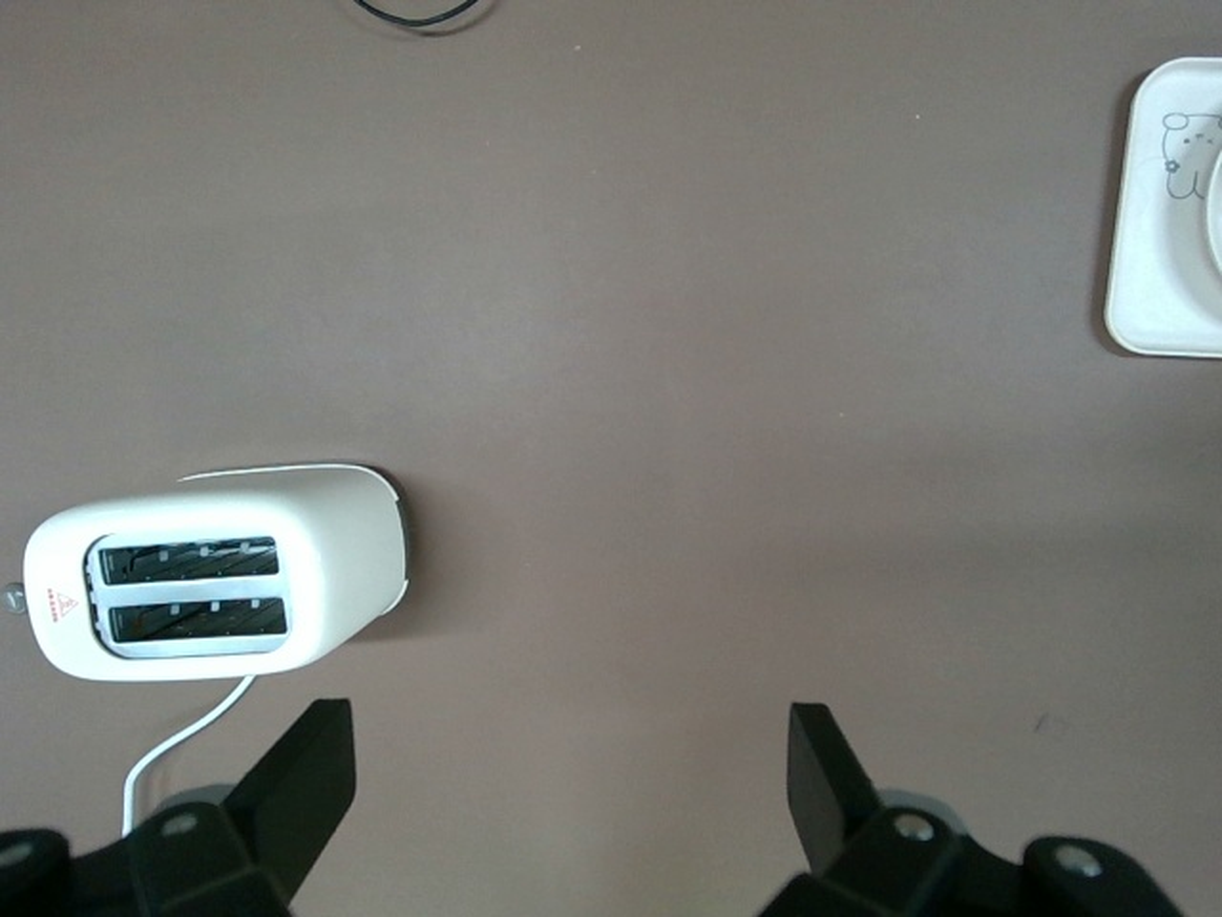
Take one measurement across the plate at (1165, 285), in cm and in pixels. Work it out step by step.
Real span ≈ 21.6 cm
Edge pixels: (1163, 65), (1163, 354)
Span in pixels = 354 − 65 = 289 px
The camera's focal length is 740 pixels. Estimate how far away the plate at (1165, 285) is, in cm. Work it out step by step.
Distance from the camera = focal length × real span / span in pixels = 740 × 21.6 / 289 = 55.3 cm
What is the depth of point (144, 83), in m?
0.62
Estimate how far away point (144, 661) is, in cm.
51.7
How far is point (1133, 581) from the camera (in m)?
0.61
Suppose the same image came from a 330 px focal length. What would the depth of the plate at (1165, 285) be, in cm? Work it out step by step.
Distance from the camera = focal length × real span / span in pixels = 330 × 21.6 / 289 = 24.7 cm
